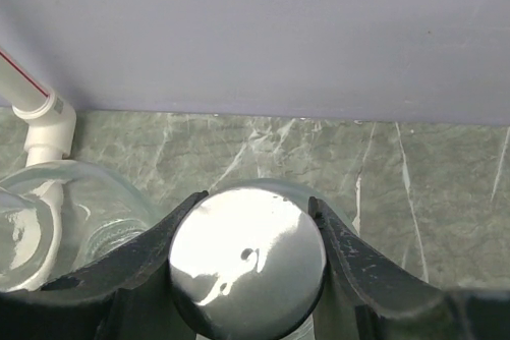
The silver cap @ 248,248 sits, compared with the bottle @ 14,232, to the right in the photo.
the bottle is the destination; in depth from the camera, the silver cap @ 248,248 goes farther
